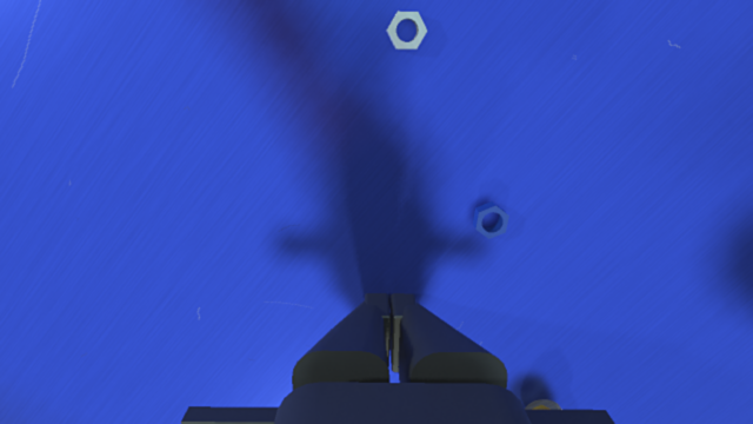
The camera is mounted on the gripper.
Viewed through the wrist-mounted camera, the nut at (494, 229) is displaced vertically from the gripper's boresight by 0.031 m up.
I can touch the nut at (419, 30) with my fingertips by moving 0.008 m to the right, 0.090 m up and 0.002 m back.
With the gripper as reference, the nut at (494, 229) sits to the right.
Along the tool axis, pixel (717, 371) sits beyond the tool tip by 0.006 m.
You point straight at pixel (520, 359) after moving 0.047 m to the right and 0.019 m down.
